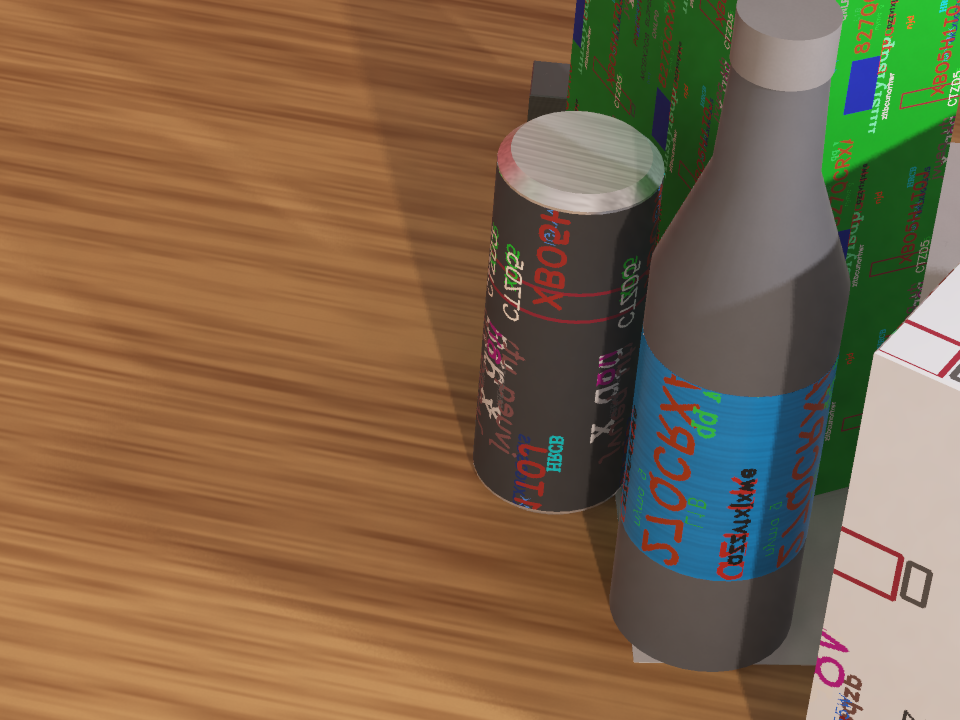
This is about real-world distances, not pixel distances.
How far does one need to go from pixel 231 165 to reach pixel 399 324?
11.4 cm

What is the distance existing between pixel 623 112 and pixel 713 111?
0.228 ft

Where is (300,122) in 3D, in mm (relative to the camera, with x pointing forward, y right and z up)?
(1202, -70, 93)

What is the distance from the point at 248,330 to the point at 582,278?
178 millimetres

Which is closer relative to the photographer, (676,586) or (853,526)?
(853,526)

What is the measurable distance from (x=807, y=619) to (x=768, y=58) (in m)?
0.228

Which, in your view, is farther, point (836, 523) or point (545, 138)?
point (836, 523)

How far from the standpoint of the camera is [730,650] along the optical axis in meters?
0.976

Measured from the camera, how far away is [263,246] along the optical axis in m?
1.139

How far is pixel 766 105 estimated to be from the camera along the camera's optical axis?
861mm

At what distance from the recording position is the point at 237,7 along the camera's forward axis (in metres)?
1.263

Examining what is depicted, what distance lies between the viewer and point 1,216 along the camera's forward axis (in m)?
1.143

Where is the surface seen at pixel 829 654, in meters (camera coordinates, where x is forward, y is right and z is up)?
(0.879, 0.100, -0.084)

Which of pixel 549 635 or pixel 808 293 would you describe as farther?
pixel 549 635

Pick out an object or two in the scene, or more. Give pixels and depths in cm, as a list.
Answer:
- can (565,309): 97.3 cm

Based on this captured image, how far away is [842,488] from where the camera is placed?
1.054 metres

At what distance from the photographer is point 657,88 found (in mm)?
1030

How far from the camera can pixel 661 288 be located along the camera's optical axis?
0.906 metres
